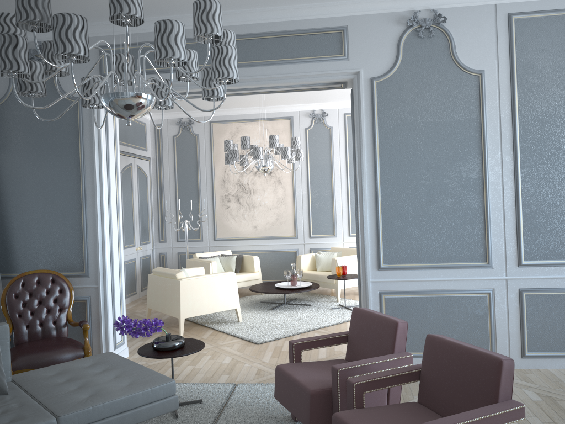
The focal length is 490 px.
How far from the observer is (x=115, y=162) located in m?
4.14

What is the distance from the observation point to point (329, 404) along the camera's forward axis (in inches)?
93.8

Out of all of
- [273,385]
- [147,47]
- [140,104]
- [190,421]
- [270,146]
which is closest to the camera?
[140,104]

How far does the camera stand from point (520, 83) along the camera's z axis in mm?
3547

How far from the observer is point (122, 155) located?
22.1ft

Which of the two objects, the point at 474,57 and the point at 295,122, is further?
the point at 295,122

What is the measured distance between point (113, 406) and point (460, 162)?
277 centimetres

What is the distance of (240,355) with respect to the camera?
4.14m

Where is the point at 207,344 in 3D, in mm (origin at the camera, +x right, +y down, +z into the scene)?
(-690, 1298, 4513)

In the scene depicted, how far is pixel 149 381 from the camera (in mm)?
2547

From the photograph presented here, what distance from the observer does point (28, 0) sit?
1.68 m

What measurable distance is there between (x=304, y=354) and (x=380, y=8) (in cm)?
281

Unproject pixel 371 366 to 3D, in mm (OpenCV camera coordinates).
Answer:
(439, 803, 2412)

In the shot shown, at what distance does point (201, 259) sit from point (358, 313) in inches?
163

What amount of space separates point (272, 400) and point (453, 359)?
141 cm

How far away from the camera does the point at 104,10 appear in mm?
3624

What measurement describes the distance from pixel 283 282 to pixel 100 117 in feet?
10.6

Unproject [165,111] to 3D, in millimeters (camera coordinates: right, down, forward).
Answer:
(-1771, -1399, 7427)

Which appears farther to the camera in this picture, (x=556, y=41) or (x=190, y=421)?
(x=556, y=41)

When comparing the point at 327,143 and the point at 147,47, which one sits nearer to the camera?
the point at 147,47

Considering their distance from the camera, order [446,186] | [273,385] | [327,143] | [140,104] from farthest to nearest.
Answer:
[327,143], [446,186], [273,385], [140,104]

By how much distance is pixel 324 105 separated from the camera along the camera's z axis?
7317mm

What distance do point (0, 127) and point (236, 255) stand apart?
145 inches
